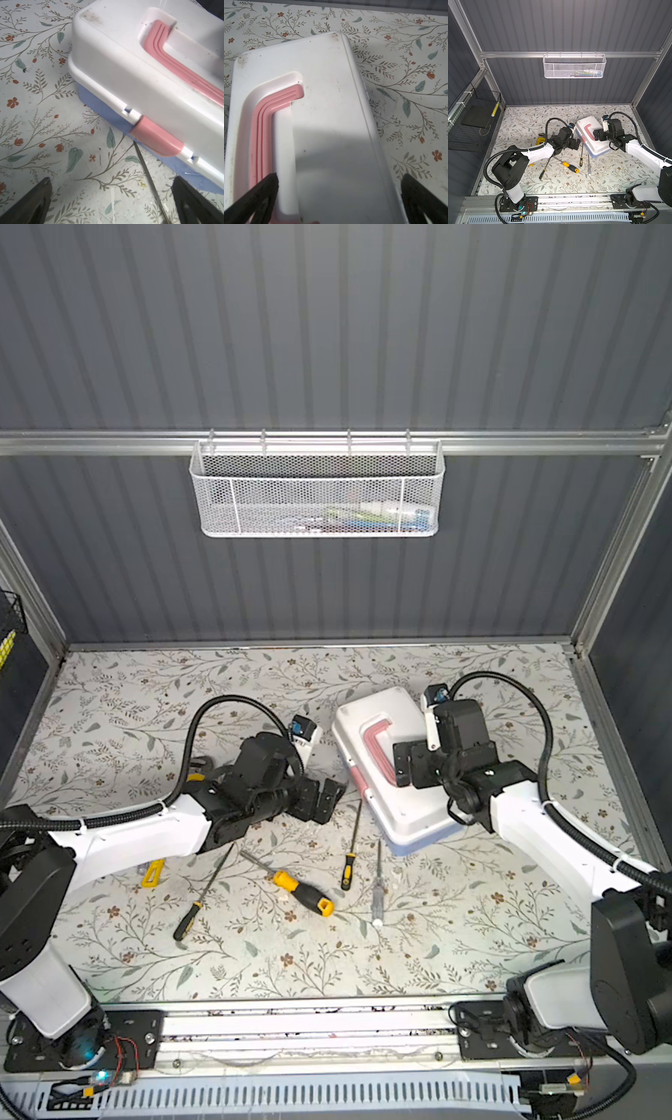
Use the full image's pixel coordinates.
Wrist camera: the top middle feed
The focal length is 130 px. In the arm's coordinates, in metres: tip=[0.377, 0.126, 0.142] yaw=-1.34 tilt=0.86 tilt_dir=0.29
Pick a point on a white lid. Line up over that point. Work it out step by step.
White lid: pixel (321, 87)
Where the gripper would land: (338, 180)
Gap right in the picture: about -0.016 m
Gap up in the picture: about 0.077 m
Picture right, in the arm's axes = (cos(yaw), sin(yaw)) = (cos(-1.34), sin(-1.34)) = (0.229, -0.973)
Picture up, in the arm's axes = (-sin(yaw), cos(yaw)) = (0.973, 0.229)
Move = gap right * picture right + gap up * picture up = -0.016 * (0.229, -0.973) + 0.077 * (0.973, 0.229) = (0.071, 0.033) m
New position = tip + move = (0.377, 0.126) + (0.071, 0.033) = (0.448, 0.159) m
Length of the move = sqrt(0.071^2 + 0.033^2) = 0.078 m
Lined up already (within 0.02 m)? 0.078 >= 0.02, so no
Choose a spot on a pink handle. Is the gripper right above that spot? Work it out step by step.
Pink handle: pixel (264, 126)
Where the gripper would land: (338, 180)
Gap right in the picture: about -0.072 m
Gap up in the picture: about 0.043 m
Picture right, in the arm's axes = (cos(yaw), sin(yaw)) = (cos(-1.34), sin(-1.34)) = (0.229, -0.973)
Picture up, in the arm's axes = (-sin(yaw), cos(yaw)) = (0.973, 0.229)
Move = gap right * picture right + gap up * picture up = -0.072 * (0.229, -0.973) + 0.043 * (0.973, 0.229) = (0.025, 0.080) m
New position = tip + move = (0.377, 0.126) + (0.025, 0.080) = (0.402, 0.206) m
Length of the move = sqrt(0.025^2 + 0.080^2) = 0.084 m
Lined up (within 0.02 m)? 0.084 >= 0.02, so no
